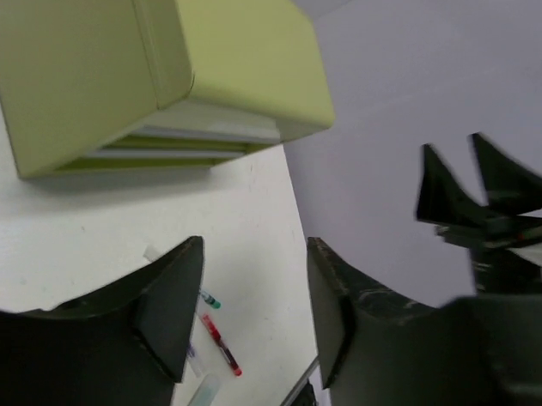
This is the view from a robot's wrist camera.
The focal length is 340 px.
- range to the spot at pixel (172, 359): 3.9 in
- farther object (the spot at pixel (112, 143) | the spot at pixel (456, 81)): the spot at pixel (456, 81)
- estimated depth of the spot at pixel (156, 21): 7.7 in
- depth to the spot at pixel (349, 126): 30.0 in
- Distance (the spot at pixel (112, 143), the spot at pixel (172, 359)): 8.9 in
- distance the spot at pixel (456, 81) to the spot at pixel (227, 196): 19.8 in
